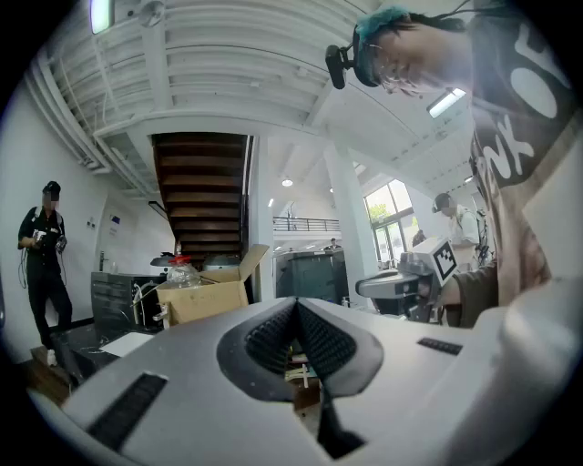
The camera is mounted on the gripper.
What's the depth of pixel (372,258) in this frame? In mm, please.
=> roughly 1199 millimetres
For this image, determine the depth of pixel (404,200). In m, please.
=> roughly 5.227 metres
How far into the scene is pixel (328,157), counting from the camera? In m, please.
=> roughly 1.616 metres
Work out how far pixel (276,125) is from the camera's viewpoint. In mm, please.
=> roughly 1281 millimetres
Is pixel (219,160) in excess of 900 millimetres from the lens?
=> yes
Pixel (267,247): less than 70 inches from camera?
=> yes
